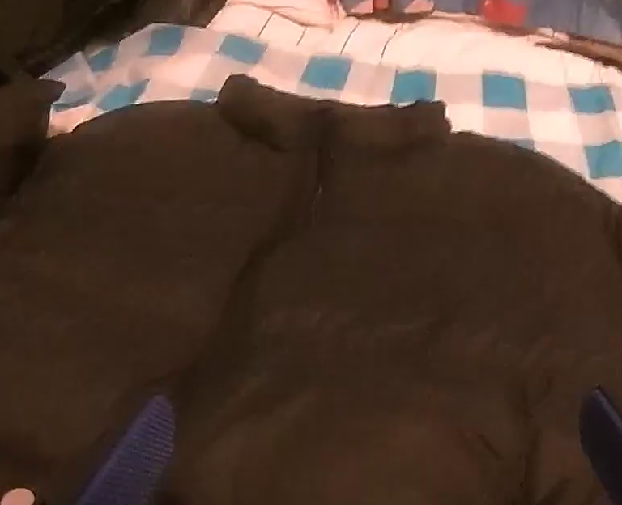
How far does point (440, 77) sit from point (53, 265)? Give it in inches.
Just about 19.6 inches.
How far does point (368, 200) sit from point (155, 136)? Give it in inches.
Just about 9.0 inches.
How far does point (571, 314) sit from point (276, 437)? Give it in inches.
Just about 7.7 inches.
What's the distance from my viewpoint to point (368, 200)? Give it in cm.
I'd say 42.4 centimetres.
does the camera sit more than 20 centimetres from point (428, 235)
Yep
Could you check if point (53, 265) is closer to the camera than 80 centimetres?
Yep
